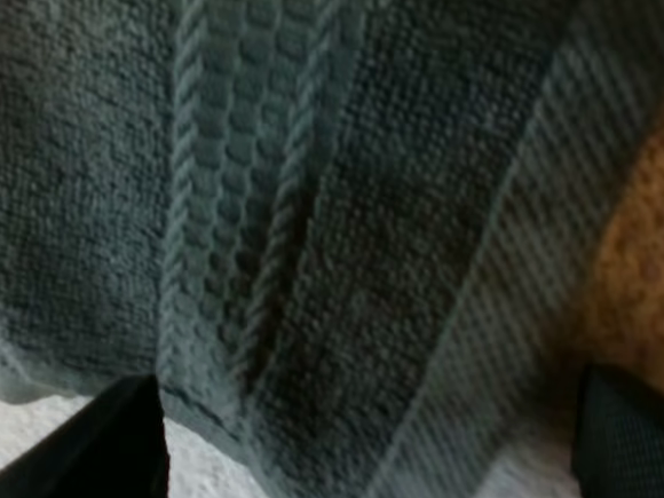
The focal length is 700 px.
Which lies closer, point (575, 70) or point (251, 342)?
point (575, 70)

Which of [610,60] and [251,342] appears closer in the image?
[610,60]

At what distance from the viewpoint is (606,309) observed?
0.12 meters

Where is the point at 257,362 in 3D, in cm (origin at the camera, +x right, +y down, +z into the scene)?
(-1.5, 2.3, 13.9)

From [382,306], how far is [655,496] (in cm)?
5.3

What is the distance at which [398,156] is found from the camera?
4.50 inches

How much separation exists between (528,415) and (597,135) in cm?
5.1

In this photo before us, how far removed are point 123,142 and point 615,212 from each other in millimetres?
92

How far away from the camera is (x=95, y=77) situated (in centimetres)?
13.5

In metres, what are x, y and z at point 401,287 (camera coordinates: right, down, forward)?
(0.012, 0.007, 0.123)

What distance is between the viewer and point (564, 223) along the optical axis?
0.377 feet

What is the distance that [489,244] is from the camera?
0.379 feet

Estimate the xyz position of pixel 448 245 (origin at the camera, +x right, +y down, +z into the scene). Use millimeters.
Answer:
(20, -1, 118)

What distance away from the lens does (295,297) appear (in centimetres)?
13.1

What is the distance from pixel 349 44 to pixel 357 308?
0.151 feet

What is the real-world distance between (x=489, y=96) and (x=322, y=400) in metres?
0.06

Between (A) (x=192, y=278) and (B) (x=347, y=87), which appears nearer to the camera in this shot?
(B) (x=347, y=87)

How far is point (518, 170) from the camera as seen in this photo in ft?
0.37

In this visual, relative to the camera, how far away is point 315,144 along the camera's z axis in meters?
0.12

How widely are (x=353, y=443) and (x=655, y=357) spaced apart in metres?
0.06

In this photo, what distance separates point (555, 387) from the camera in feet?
0.41
